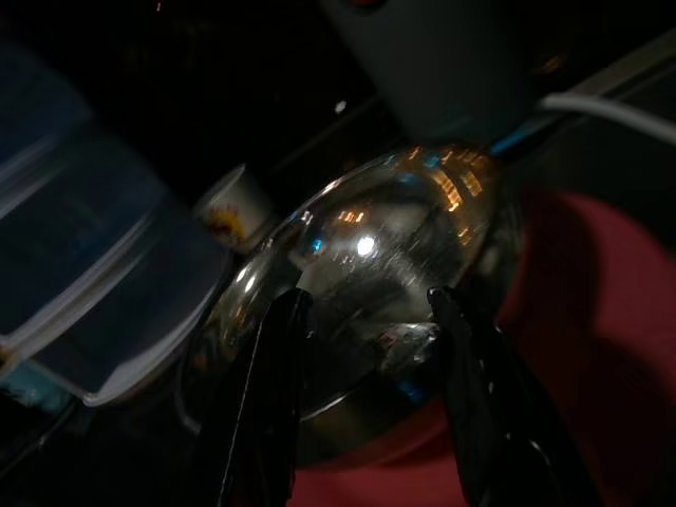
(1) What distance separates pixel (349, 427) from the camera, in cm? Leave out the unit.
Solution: 11.4
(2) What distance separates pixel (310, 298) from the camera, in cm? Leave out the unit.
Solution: 10.4
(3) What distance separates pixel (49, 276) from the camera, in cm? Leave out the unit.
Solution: 37.7
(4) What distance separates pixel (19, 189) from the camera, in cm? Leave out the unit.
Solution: 35.7
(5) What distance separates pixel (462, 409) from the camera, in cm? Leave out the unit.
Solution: 8.0
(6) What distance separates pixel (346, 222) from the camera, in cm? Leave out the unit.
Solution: 23.3
